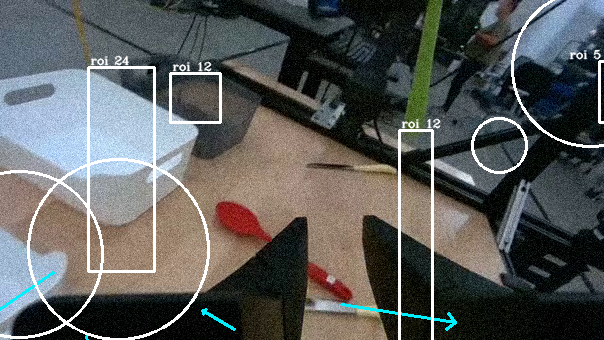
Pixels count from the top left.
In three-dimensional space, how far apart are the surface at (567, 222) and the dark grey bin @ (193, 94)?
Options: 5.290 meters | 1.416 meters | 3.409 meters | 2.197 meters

3.409 meters

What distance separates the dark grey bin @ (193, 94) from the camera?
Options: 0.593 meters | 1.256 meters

0.593 meters

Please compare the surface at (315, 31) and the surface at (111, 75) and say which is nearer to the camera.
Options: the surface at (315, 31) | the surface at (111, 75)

the surface at (315, 31)

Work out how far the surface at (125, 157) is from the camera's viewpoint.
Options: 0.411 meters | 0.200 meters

0.411 meters

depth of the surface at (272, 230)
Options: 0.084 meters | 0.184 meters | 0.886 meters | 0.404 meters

0.404 meters

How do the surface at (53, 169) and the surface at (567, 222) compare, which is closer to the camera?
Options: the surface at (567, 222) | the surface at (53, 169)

the surface at (53, 169)

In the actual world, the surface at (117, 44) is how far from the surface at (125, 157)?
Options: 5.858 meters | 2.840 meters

2.840 meters

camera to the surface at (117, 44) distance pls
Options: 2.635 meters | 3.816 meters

2.635 meters

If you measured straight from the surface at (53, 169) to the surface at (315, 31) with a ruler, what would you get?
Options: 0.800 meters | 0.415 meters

0.800 meters

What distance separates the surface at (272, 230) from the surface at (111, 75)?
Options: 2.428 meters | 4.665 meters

2.428 meters

